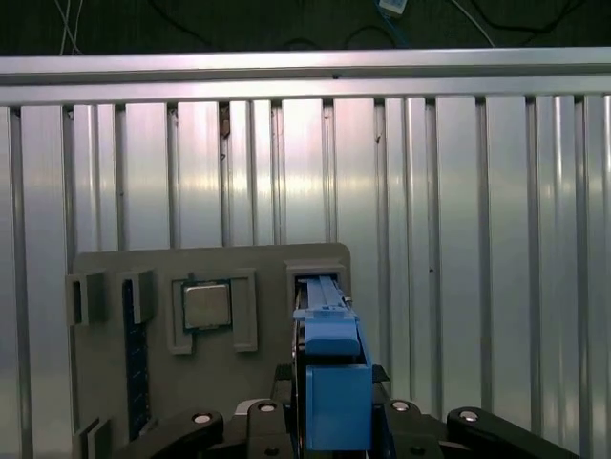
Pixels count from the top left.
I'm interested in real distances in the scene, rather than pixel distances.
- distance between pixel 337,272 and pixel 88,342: 19.5 cm
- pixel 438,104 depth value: 29.4 cm
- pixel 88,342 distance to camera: 28.2 cm
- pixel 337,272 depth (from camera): 25.2 cm
